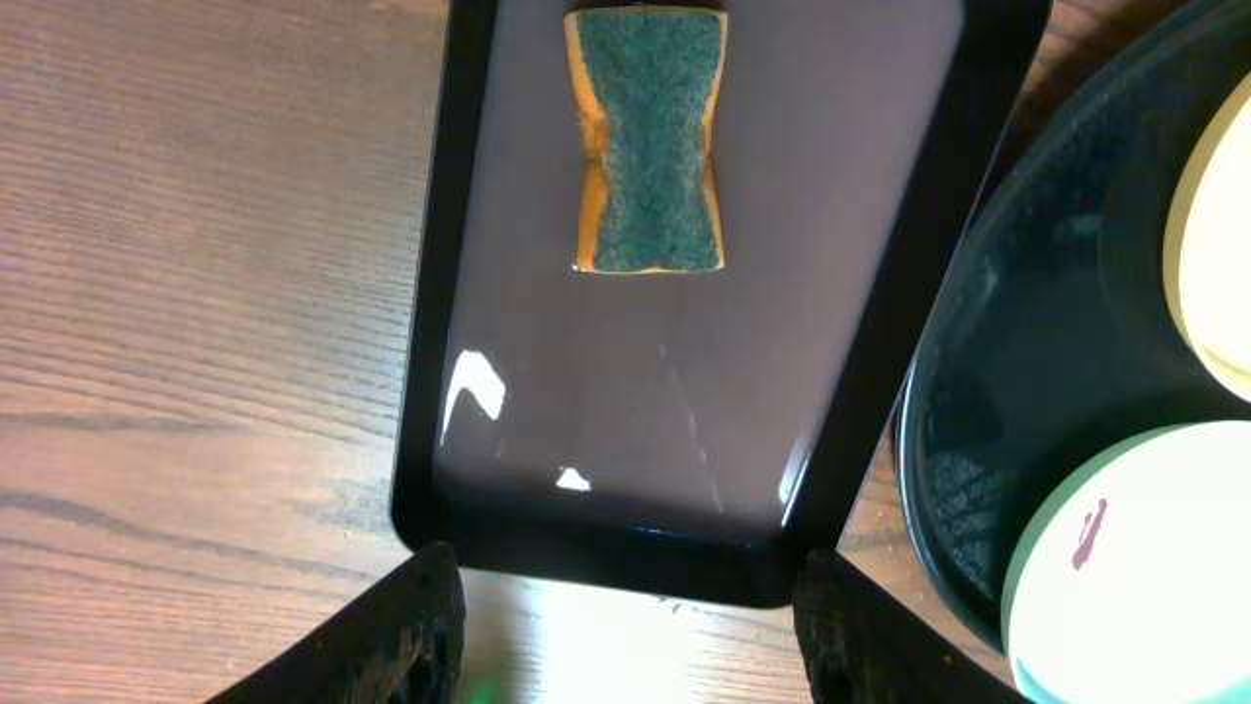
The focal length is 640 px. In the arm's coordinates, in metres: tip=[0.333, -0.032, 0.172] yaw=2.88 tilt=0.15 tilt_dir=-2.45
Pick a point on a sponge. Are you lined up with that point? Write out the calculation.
Sponge: pixel (646, 49)
Spot straight below the gripper: (591, 292)
Error right in the image ≈ 0.018 m
Error up in the image ≈ 0.089 m
Image right, in the arm's axes = (cos(yaw), sin(yaw)) = (cos(2.88), sin(2.88)) = (-0.966, 0.259)
Image up, in the arm's axes = (-sin(yaw), cos(yaw)) = (-0.259, -0.966)
Move = error right · image right + error up · image up = 0.018 · (-0.966, 0.259) + 0.089 · (-0.259, -0.966) = (-0.040, -0.081) m
Goal = tip + move = (0.333, -0.032) + (-0.040, -0.081) = (0.293, -0.113) m
Length of the move = √((-0.040)² + (-0.081)²) = 0.090 m
Lined up (within 0.02 m)? 0.090 ≥ 0.02, so no
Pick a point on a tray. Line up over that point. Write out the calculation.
Tray: pixel (1058, 368)
Spot straight below the gripper: (591, 292)
Error right in the image ≈ 0.215 m
Error up in the image ≈ -0.037 m
Image right, in the arm's axes = (cos(yaw), sin(yaw)) = (cos(2.88), sin(2.88)) = (-0.966, 0.259)
Image up, in the arm's axes = (-sin(yaw), cos(yaw)) = (-0.259, -0.966)
Move = error right · image right + error up · image up = 0.215 · (-0.966, 0.259) + (-0.037) · (-0.259, -0.966) = (-0.198, 0.091) m
Goal = tip + move = (0.333, -0.032) + (-0.198, 0.091) = (0.135, 0.059) m
Length of the move = √((-0.198)² + 0.091²) = 0.218 m
Already lined up (within 0.02 m)? 0.218 ≥ 0.02, so no
